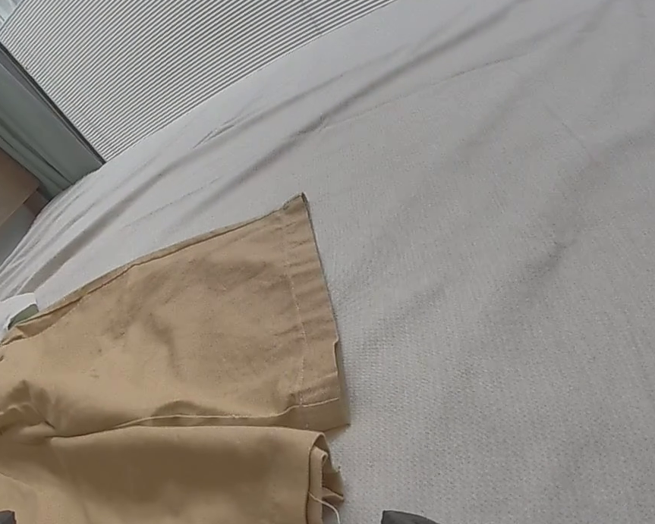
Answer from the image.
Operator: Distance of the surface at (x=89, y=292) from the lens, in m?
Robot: Around 0.416 m.
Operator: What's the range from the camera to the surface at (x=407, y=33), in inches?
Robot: Around 24.2 in.
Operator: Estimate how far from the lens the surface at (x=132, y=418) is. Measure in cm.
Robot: Around 18.6 cm.
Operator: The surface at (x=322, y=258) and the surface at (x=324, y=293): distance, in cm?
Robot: Around 4.0 cm.
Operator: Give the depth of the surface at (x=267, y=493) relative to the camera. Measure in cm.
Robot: Around 13.9 cm.
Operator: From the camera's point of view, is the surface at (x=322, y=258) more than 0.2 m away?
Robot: Yes.
